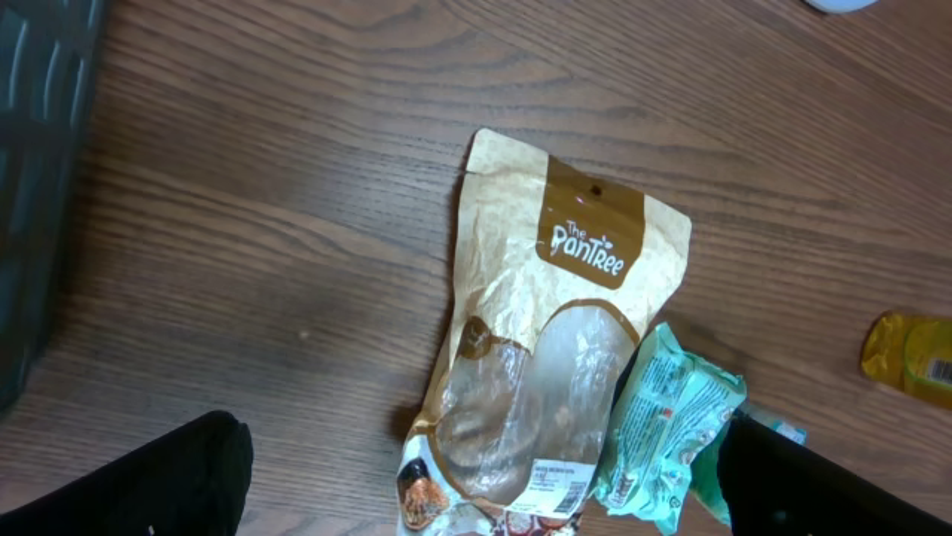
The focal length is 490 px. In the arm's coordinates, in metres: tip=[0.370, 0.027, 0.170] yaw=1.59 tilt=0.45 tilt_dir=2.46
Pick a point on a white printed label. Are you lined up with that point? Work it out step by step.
White printed label: at (557, 490)
Spot straight below the gripper: (378, 291)
Error right in the picture ≈ 0.094 m
Error up in the picture ≈ -0.112 m
Picture right, in the arm's axes = (cos(yaw), sin(yaw)) = (cos(1.59), sin(1.59)) = (-0.019, 1.000)
Picture up, in the arm's axes = (-sin(yaw), cos(yaw)) = (-1.000, -0.019)
Move = error right × picture right + error up × picture up = 0.094 × (-0.019, 1.000) + (-0.112) × (-1.000, -0.019) = (0.110, 0.096) m
Goal = tip + move = (0.370, 0.027) + (0.110, 0.096) = (0.480, 0.123) m
Length of the move = √(0.110² + 0.096²) = 0.146 m
Lined up (within 0.02 m)? 0.146 ≥ 0.02, so no
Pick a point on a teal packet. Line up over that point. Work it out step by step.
Teal packet: at (682, 396)
Spot straight below the gripper: (378, 291)
Error right in the picture ≈ 0.180 m
Error up in the picture ≈ -0.067 m
Picture right, in the arm's axes = (cos(yaw), sin(yaw)) = (cos(1.59), sin(1.59)) = (-0.019, 1.000)
Picture up, in the arm's axes = (-sin(yaw), cos(yaw)) = (-1.000, -0.019)
Move = error right × picture right + error up × picture up = 0.180 × (-0.019, 1.000) + (-0.067) × (-1.000, -0.019) = (0.064, 0.181) m
Goal = tip + move = (0.370, 0.027) + (0.064, 0.181) = (0.434, 0.208) m
Length of the move = √(0.064² + 0.181²) = 0.192 m
Lined up before the move (within 0.02 m)? 0.192 ≥ 0.02, so no
